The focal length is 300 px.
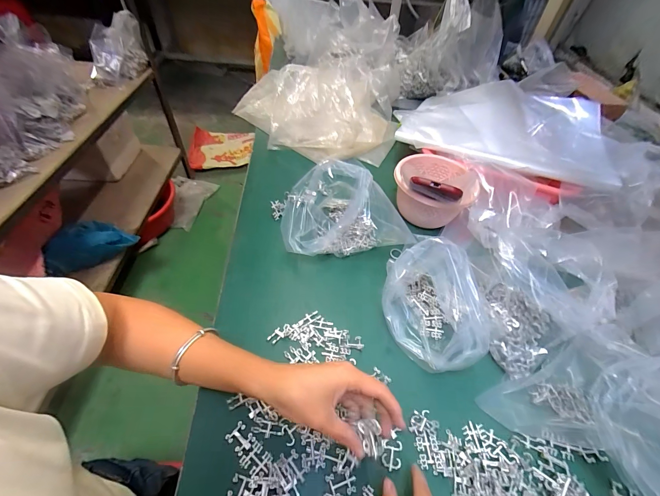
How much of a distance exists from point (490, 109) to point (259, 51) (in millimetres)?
1213

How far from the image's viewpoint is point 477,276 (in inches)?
19.82

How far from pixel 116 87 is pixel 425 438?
1470 mm

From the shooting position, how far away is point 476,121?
626 millimetres

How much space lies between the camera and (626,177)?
52.7 centimetres

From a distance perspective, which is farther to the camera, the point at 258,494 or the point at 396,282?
the point at 396,282

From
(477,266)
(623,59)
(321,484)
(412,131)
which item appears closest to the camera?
(321,484)

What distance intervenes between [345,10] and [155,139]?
1556 millimetres

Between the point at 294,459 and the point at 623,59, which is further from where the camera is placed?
the point at 623,59

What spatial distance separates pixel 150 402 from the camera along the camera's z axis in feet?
3.46

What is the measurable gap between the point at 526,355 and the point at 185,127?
7.766 feet

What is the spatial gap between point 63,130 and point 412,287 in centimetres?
105.6

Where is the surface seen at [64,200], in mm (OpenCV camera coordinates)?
(-1170, -208, 1330)

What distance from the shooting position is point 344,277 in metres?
0.49

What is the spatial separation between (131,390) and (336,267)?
99.4 centimetres

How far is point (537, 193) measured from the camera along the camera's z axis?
0.55m

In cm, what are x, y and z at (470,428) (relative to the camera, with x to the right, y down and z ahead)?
(16.5, 21.1, 35.3)

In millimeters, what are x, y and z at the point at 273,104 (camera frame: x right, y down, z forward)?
(-145, -367, 775)

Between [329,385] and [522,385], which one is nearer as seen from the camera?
[329,385]

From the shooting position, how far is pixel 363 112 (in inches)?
32.94

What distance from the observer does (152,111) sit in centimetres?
212.7

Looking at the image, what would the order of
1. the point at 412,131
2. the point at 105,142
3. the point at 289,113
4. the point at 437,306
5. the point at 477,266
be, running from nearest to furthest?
1. the point at 437,306
2. the point at 477,266
3. the point at 412,131
4. the point at 289,113
5. the point at 105,142

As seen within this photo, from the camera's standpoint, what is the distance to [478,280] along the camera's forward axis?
502mm
